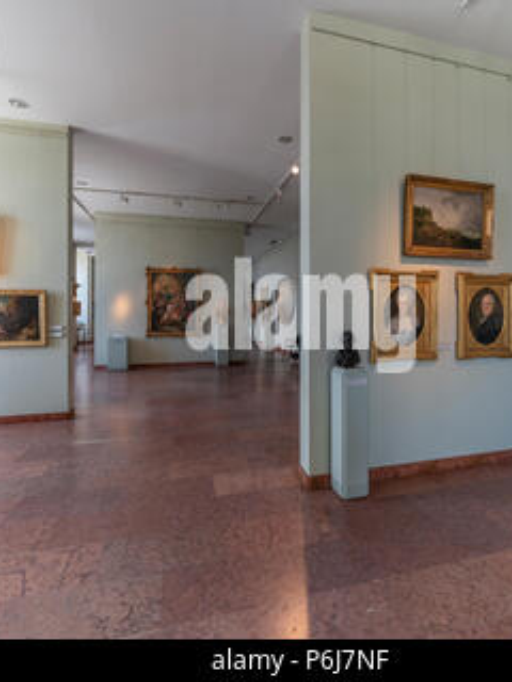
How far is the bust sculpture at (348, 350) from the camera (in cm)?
411.3
